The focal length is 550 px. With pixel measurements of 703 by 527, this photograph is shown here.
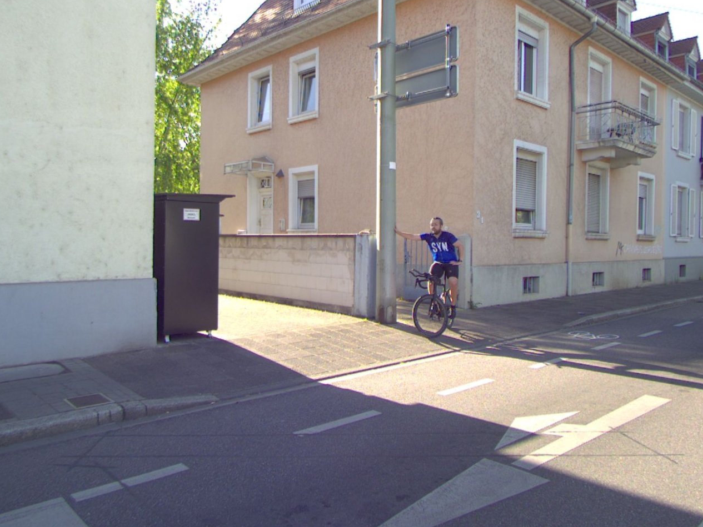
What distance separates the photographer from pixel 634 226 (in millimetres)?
19332

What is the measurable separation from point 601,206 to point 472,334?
416 inches

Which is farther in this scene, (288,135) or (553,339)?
(288,135)

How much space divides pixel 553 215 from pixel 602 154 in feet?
8.92

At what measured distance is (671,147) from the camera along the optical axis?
21.8 metres

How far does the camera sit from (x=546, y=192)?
1483 centimetres

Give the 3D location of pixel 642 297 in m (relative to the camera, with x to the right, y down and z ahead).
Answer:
(7.51, 0.84, 15.34)

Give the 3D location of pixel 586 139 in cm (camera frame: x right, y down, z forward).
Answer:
(645, -333, 1600)

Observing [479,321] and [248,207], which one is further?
[248,207]

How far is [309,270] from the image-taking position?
11.1 meters

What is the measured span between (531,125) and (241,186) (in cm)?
936

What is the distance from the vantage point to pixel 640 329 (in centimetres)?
1045

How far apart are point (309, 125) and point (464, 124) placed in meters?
5.21

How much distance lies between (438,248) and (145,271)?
5.05 meters

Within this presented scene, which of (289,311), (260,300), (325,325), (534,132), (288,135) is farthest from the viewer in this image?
(288,135)

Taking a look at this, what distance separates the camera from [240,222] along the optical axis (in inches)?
735

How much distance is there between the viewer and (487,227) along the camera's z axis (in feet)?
42.1

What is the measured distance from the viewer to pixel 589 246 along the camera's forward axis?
1679 centimetres

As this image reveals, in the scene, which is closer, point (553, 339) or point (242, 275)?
point (553, 339)

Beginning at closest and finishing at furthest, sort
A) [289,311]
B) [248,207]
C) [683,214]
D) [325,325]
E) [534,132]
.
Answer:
[325,325] → [289,311] → [534,132] → [248,207] → [683,214]

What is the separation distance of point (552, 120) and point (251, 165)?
8474 millimetres

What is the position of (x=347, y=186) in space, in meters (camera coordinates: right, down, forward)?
(-0.15, -2.03, 15.10)

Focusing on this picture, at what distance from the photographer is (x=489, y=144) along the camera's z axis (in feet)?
41.8
